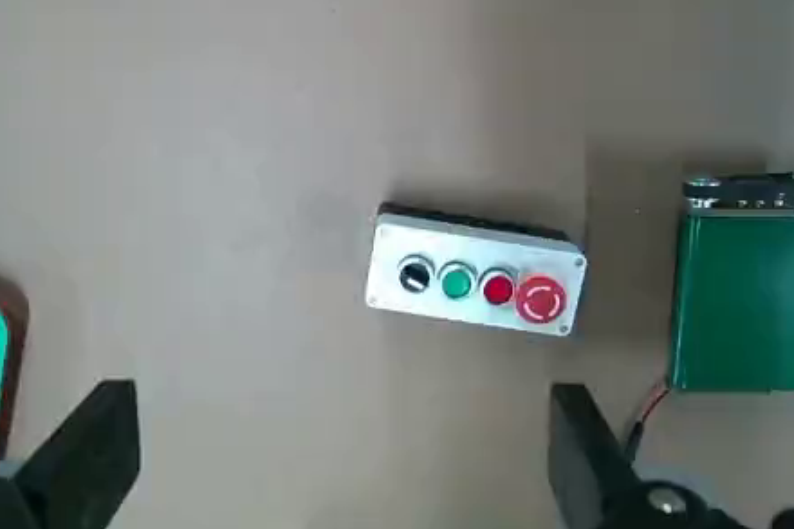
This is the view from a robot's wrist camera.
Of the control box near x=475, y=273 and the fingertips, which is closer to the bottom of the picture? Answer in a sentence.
The fingertips are closer to the bottom edge than the control box near x=475, y=273.

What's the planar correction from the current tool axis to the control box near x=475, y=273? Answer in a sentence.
To center the control box near x=475, y=273 on the tool axis, the gripper moves 73 mm right and 84 mm down.

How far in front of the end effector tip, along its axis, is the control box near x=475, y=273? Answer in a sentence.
Along the gripper's pointing direction, the control box near x=475, y=273 lies ahead of the fingertips by 393 mm.

